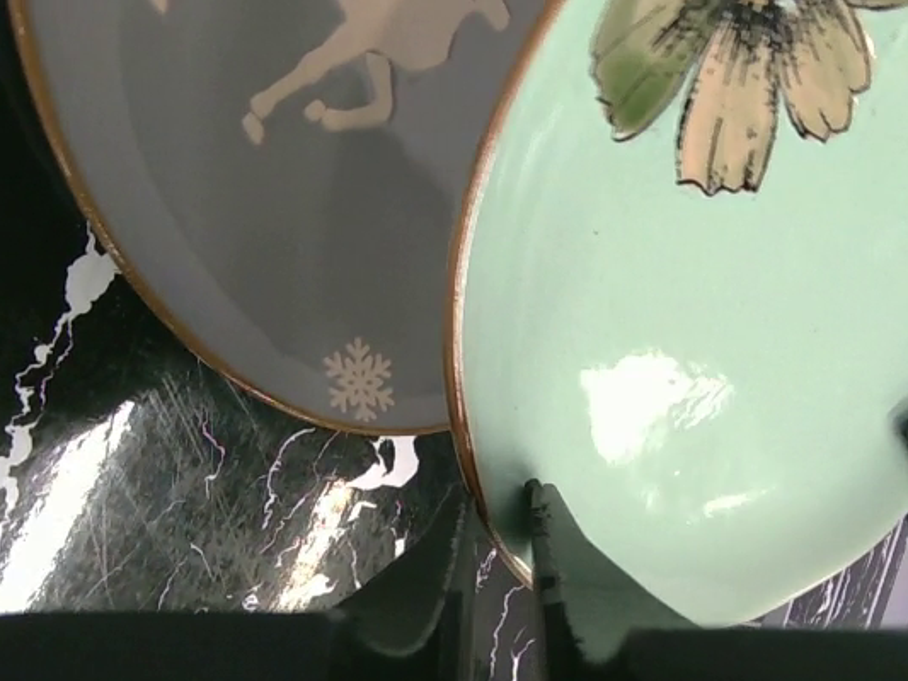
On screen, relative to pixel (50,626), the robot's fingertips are higher.
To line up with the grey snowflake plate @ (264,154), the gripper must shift left.
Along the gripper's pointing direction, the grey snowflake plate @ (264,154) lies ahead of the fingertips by 3 inches.
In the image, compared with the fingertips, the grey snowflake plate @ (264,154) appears higher.
